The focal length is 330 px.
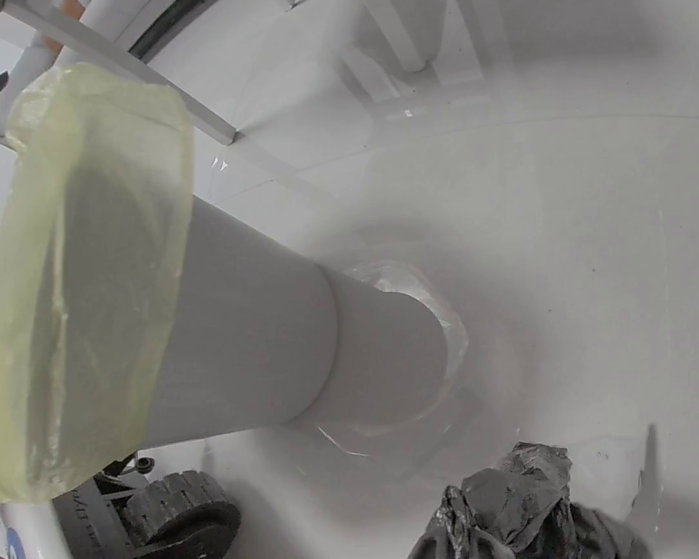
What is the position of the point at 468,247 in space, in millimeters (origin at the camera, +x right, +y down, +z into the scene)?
(97, -29, 271)

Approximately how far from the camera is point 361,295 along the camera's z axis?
0.320m

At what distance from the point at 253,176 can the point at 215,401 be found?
353 mm

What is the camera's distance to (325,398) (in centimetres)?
31.3

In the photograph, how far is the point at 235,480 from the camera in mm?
364

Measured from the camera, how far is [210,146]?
2.014 feet

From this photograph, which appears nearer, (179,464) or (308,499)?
(308,499)

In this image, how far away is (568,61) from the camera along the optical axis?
0.271 metres

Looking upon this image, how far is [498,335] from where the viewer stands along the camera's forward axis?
0.772 ft

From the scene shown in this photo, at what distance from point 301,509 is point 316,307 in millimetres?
208

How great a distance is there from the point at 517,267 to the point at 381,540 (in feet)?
0.877

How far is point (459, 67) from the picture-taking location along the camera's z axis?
0.343 m

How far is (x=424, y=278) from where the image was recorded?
11.31 inches

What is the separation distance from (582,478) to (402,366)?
0.562 ft

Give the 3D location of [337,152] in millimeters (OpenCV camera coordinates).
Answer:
(-18, -147, 400)

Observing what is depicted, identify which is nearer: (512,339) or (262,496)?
(512,339)

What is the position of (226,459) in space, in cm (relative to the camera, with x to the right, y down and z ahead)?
(-16.4, 20.9, 38.0)

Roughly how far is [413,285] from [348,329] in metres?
0.076

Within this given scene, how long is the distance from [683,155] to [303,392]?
0.389 metres

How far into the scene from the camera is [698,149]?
17.8cm

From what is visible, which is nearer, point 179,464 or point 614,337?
point 614,337

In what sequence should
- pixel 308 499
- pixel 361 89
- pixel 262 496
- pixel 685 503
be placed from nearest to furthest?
pixel 685 503
pixel 308 499
pixel 262 496
pixel 361 89

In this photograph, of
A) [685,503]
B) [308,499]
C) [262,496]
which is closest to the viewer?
[685,503]
